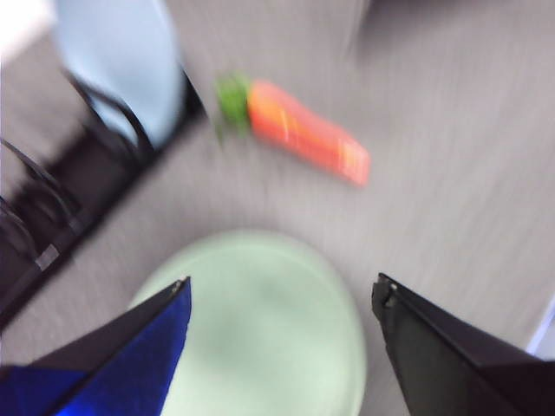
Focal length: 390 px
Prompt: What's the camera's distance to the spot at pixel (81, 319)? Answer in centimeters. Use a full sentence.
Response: The estimated depth of the spot at pixel (81, 319) from the camera is 36.8 centimeters.

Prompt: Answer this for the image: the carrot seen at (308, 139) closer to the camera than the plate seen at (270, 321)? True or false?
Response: false

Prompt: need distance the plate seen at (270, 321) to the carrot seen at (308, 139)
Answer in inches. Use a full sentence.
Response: Going straight from the plate seen at (270, 321) to the carrot seen at (308, 139) covers 7.0 inches.

